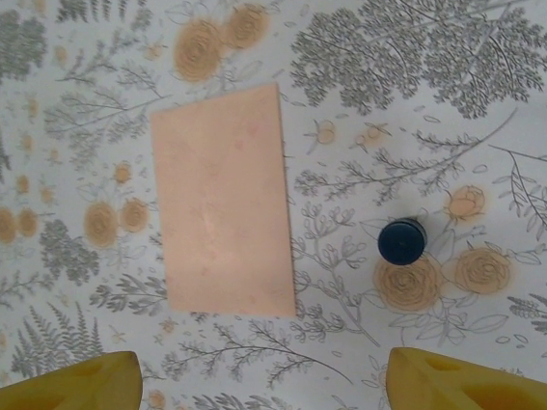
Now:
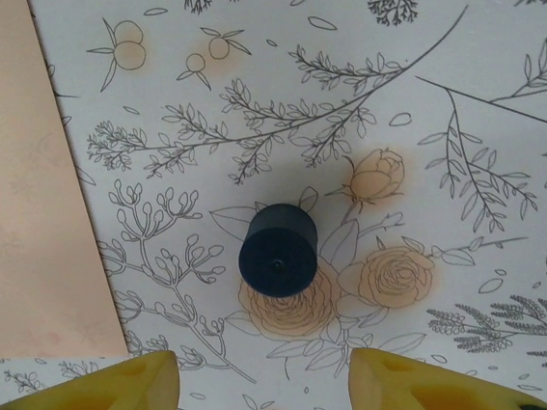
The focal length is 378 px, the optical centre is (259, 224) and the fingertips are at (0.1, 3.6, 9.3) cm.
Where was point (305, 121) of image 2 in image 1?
[420, 169]
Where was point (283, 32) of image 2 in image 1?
[409, 124]
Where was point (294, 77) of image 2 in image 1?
[415, 146]
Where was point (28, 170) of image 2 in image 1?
[261, 194]
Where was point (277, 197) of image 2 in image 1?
[402, 214]
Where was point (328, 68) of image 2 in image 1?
[435, 141]
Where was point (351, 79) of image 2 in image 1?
[448, 147]
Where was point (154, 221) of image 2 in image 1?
[326, 226]
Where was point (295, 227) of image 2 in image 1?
[414, 225]
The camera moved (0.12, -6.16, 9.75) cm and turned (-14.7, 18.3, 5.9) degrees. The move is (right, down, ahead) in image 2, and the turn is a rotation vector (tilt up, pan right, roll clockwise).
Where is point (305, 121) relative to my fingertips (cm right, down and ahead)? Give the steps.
In image 1: (420, 169)
Lens distortion: small
Corrected for the turn = (420, 169) rotated by (14.7, -18.3, -5.9) degrees = (286, 61)
Disparity in y = 61 - 121 = -60 px
Pixels from centre = 61 - 224 = -163 px
Depth = (focal length × move down - pixels from centre × move ahead) / disparity = (378 × (-6.16) - (-163) × 9.75) / (-60) = (-2328.48 - (-1589.25)) / (-60) = -739.23 / (-60) = 12.3 cm
Right of the camera = (x - centre x) × depth / focal length = (305 - 259) × 12.3 / 378 = 1.5 cm
Down from the camera = (y - centre y) × depth / focal length = (121 - 224) × 12.3 / 378 = -3.4 cm
Offset = (right, down, depth) - fingertips = (1.5, -3.4, 12.3) - (0.1, 3.6, 9.3) = (1.4, -7.0, 3.0) cm
Between the fingers? no
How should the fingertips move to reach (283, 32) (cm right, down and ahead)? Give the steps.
In image 1: (409, 124)
Lens distortion: small
Corrected for the turn = (409, 124) rotated by (14.7, -18.3, -5.9) degrees = (273, 11)
Disparity in y = 11 - 32 = -21 px
Pixels from centre = 11 - 224 = -213 px
Depth = (focal length × move down - pixels from centre × move ahead) / disparity = (378 × (-6.16) - (-213) × 9.75) / (-21) = (-2328.48 - (-2076.75)) / (-21) = -251.73 / (-21) = 12.0 cm
Right of the camera = (x - centre x) × depth / focal length = (283 - 259) × 12.0 / 378 = 0.8 cm
Down from the camera = (y - centre y) × depth / focal length = (32 - 224) × 12.0 / 378 = -6.1 cm
Offset = (right, down, depth) - fingertips = (0.8, -6.1, 12.0) - (0.1, 3.6, 9.3) = (0.7, -9.7, 2.7) cm
Between the fingers? no
